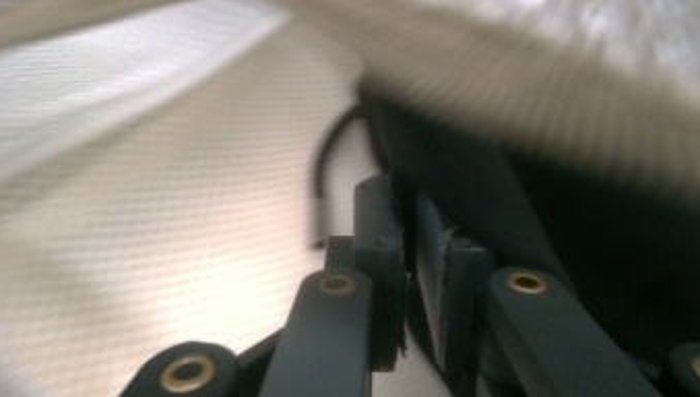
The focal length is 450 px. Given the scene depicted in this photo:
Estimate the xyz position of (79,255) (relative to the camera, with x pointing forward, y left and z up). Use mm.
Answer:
(159, 94, -20)

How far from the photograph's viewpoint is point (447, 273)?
75 millimetres

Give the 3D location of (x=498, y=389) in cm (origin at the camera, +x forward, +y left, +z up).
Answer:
(6.8, -2.3, -2.9)

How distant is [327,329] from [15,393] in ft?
0.41

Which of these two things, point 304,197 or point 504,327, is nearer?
point 504,327

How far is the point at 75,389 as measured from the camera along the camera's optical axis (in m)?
0.13

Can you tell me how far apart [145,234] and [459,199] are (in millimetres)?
123

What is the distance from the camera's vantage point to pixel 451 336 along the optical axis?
76mm

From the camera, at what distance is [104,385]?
0.14 meters

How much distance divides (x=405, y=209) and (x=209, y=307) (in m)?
0.09

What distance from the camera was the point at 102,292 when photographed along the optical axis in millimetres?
152

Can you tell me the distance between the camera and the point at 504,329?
0.06 metres

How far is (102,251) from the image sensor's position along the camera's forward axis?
16.0 cm

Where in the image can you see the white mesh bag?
(587, 27)

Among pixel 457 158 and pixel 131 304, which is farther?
pixel 131 304

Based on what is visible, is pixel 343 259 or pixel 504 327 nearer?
pixel 504 327

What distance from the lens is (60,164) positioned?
175 millimetres
